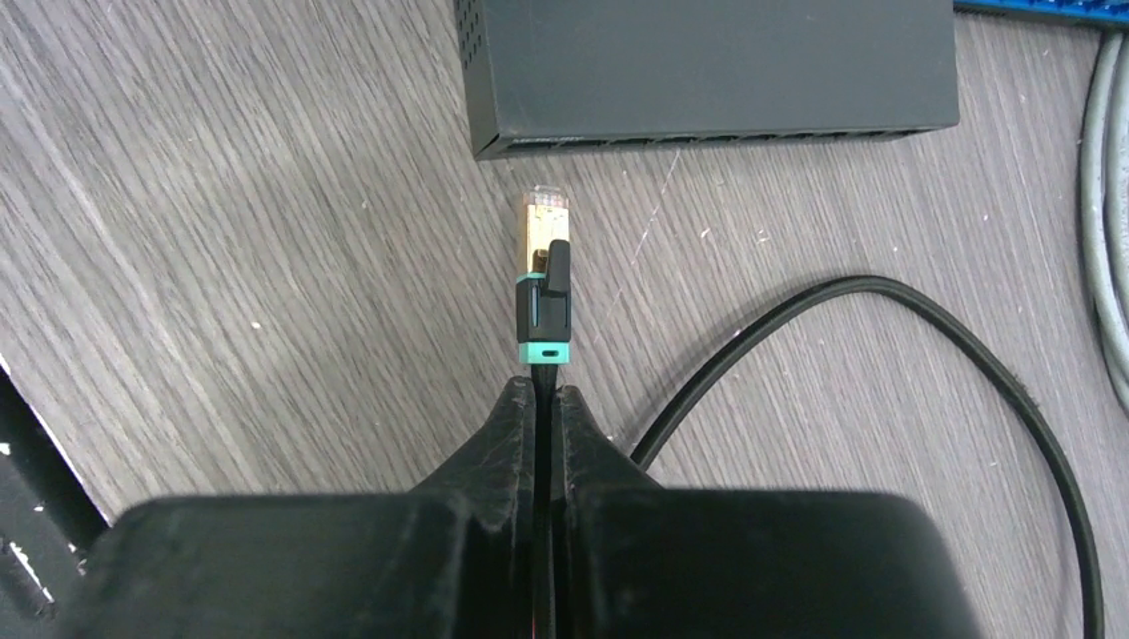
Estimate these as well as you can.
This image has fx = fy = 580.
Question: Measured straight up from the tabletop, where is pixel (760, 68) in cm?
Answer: 2.4 centimetres

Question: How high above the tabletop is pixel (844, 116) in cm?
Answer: 2.4 centimetres

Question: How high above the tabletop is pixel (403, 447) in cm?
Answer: 0.0 centimetres

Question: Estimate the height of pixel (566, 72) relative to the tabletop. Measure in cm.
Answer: 2.4 centimetres

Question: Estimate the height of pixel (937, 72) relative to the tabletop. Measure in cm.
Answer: 2.5 centimetres

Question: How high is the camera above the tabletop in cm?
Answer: 15.3 centimetres

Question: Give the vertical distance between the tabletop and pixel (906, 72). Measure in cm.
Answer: 2.5 centimetres

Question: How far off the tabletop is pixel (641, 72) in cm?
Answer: 2.4 centimetres

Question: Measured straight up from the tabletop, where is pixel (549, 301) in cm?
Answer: 2.8 centimetres

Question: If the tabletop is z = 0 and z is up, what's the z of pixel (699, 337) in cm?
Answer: 0.0 centimetres

